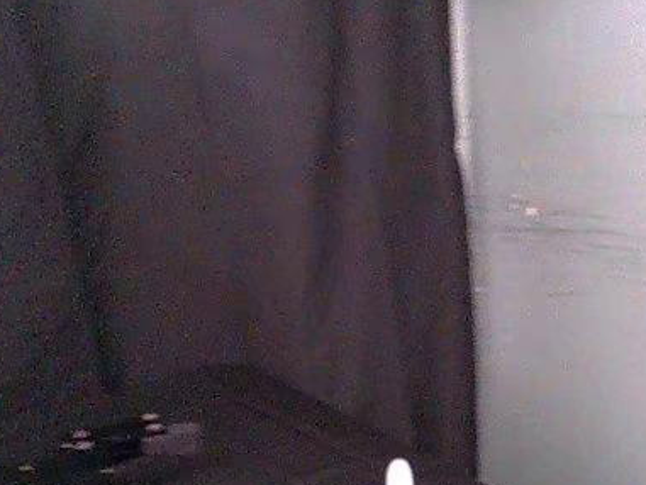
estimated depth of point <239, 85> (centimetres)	83.6
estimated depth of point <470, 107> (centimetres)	88.5
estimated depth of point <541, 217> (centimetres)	81.9
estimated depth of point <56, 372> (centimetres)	80.2
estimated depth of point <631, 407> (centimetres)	75.2
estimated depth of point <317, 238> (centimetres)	89.8
